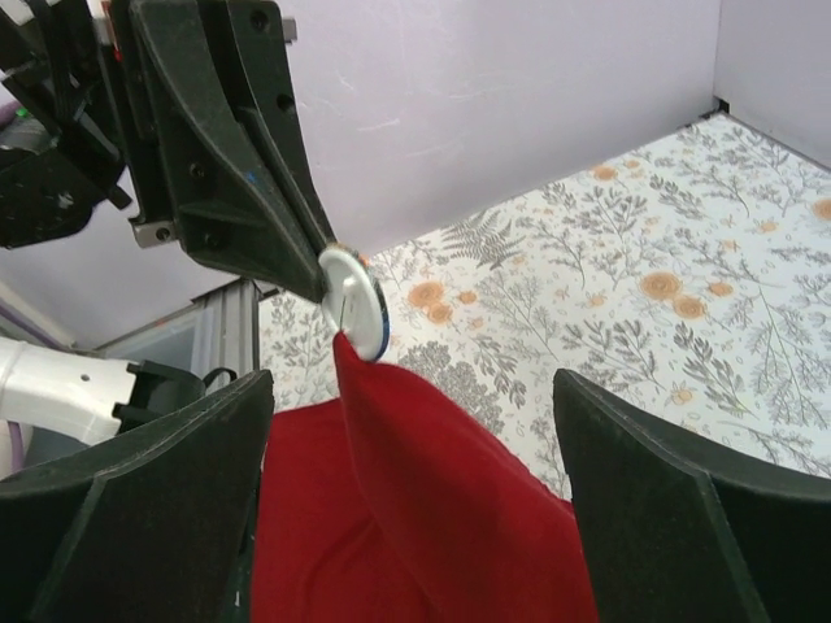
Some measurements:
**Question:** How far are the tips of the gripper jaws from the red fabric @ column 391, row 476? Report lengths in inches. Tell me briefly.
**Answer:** The red fabric is 2.7 inches away.

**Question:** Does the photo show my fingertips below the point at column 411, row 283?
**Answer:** Yes.

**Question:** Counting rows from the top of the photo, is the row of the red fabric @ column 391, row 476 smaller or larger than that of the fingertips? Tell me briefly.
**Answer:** The row number is larger for the red fabric @ column 391, row 476.

